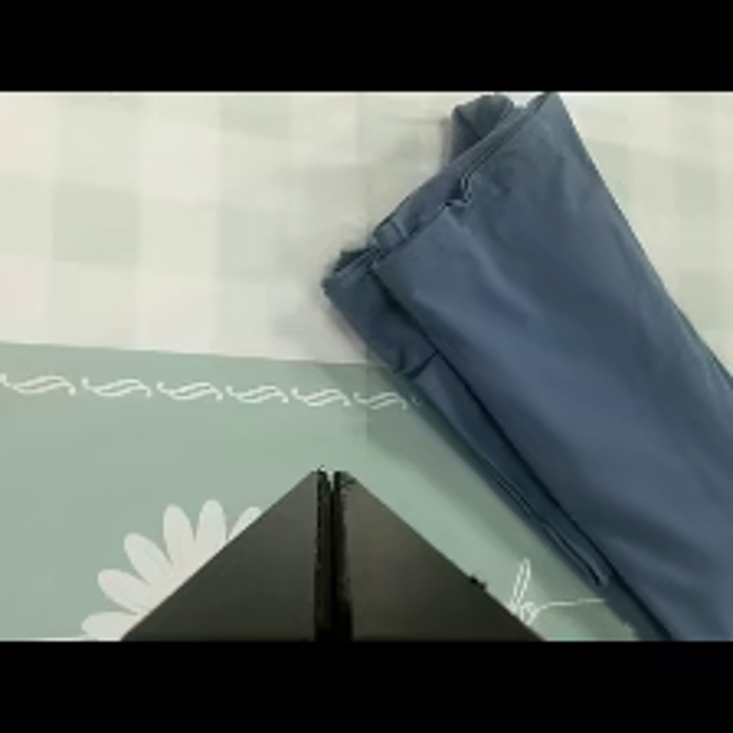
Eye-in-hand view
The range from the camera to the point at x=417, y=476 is 42.8 cm.
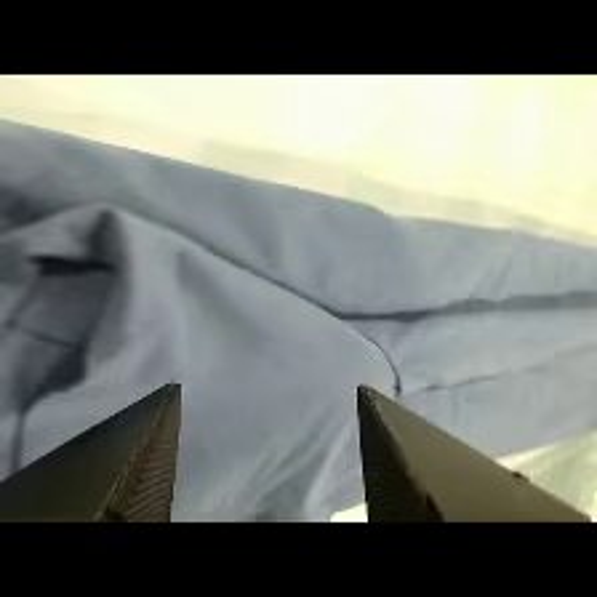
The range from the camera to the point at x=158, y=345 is 24.1 cm.
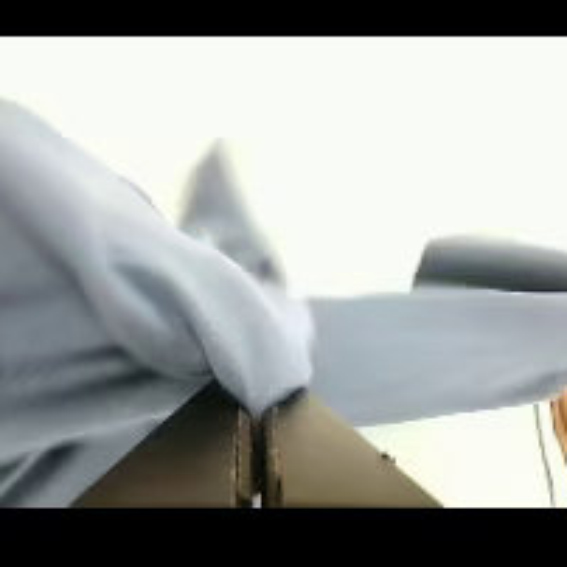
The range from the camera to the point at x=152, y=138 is 45.0 cm.
